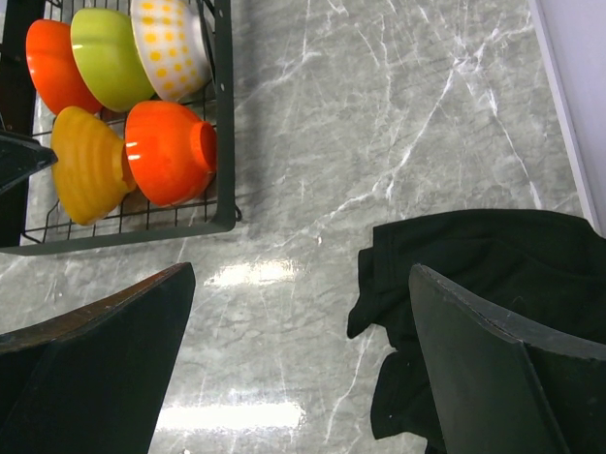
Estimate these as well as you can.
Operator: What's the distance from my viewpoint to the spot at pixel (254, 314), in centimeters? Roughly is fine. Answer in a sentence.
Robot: From the lens, the spot at pixel (254, 314) is about 41 centimeters away.
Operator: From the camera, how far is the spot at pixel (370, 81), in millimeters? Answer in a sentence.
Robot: The z-distance from the camera to the spot at pixel (370, 81) is 435 millimeters.
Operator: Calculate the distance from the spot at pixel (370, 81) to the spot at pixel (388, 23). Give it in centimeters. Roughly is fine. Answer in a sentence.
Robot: Measured point to point, the spot at pixel (370, 81) and the spot at pixel (388, 23) are 8 centimeters apart.
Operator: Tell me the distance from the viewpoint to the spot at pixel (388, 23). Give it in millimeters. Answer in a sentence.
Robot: In this image, the depth of the spot at pixel (388, 23) is roughly 445 millimeters.
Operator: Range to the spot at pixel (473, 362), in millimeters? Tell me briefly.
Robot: The spot at pixel (473, 362) sits 90 millimeters from the camera.
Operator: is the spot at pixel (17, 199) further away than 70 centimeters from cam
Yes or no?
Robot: no
